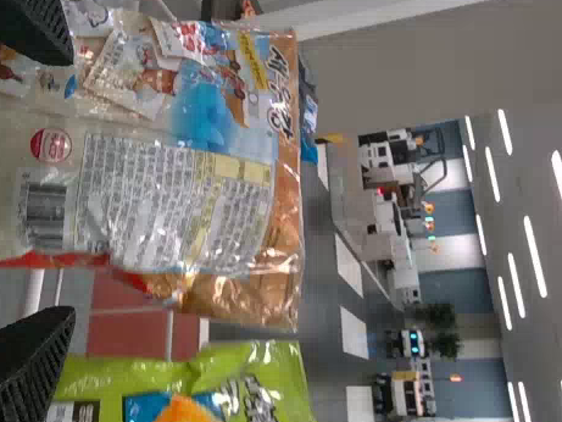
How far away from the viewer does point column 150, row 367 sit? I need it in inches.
Roughly 7.6 in.
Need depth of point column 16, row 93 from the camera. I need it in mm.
182 mm.
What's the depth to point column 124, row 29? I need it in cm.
21.0 cm.
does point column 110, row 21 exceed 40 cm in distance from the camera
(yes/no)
No
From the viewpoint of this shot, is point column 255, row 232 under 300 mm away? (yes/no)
Yes
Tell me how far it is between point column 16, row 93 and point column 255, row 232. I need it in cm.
Just about 11.8 cm.
